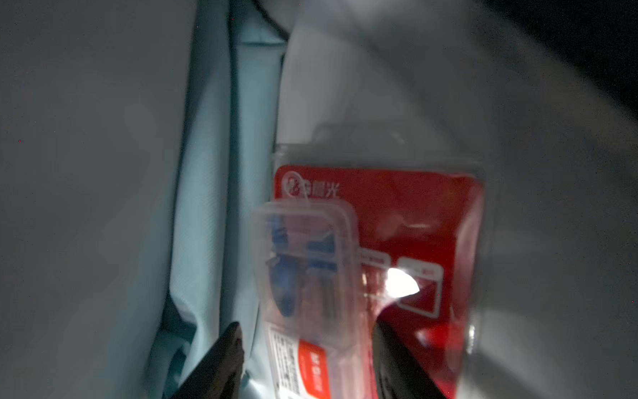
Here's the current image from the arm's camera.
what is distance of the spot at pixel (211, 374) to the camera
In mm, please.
67mm

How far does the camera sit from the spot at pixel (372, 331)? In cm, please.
9.8cm

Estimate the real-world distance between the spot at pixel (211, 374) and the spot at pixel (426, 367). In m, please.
0.075m

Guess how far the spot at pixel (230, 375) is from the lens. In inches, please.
3.1in

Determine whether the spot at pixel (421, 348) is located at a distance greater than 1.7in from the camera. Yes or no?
yes

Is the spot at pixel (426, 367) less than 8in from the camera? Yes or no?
yes

